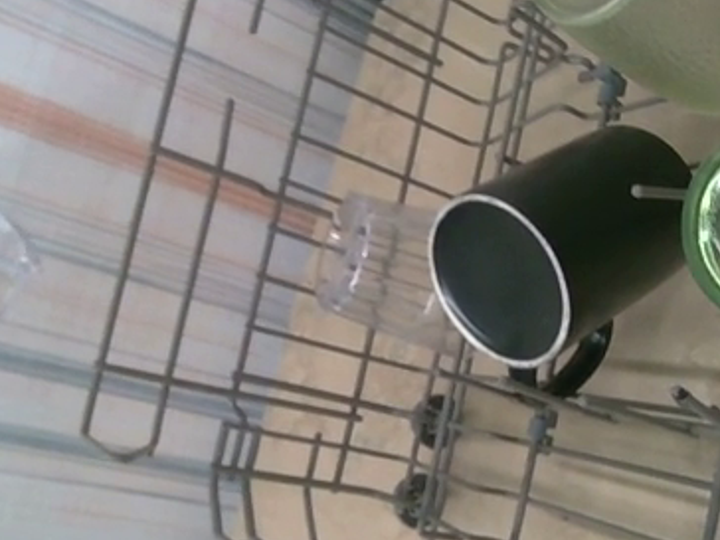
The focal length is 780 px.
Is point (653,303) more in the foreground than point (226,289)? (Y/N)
Y
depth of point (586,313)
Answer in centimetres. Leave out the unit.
31.5
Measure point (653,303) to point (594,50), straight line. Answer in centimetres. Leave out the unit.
15.2
